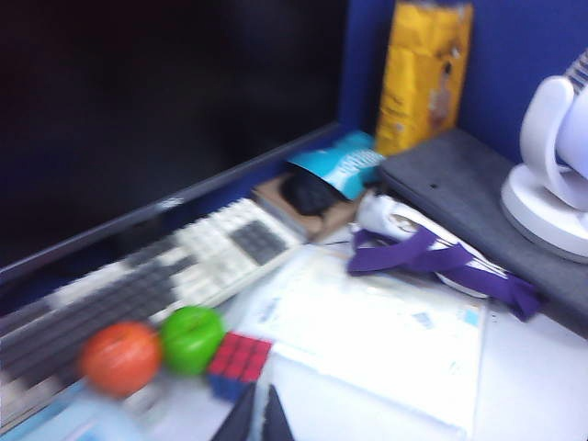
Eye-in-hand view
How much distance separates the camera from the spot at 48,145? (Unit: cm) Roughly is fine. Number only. 36
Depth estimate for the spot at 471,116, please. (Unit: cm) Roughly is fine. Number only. 85
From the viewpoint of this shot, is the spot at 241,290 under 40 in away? Yes
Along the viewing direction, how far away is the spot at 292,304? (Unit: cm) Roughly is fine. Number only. 58
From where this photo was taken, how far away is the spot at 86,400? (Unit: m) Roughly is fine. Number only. 0.43
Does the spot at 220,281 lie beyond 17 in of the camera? Yes
